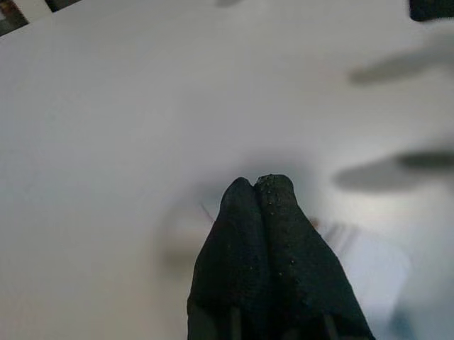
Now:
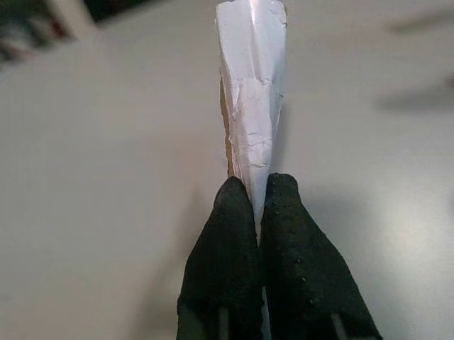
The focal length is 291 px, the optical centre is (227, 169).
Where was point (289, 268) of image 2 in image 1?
on the gripper
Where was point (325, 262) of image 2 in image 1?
on the gripper
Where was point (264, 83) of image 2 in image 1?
hidden
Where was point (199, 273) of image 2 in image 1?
on the gripper
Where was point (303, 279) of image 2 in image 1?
on the gripper
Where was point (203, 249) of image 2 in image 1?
on the gripper
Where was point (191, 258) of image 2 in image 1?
on the gripper
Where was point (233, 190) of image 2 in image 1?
on the gripper
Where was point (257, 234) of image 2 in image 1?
on the gripper
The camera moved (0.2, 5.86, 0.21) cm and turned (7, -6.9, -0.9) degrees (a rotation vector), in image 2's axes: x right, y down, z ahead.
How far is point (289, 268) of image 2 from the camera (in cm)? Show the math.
Match in image 1: it moves with the camera, so can't triangulate
Depth: about 6.0 cm
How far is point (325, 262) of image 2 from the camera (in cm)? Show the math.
Match in image 1: it moves with the camera, so can't triangulate
Depth: about 6.1 cm
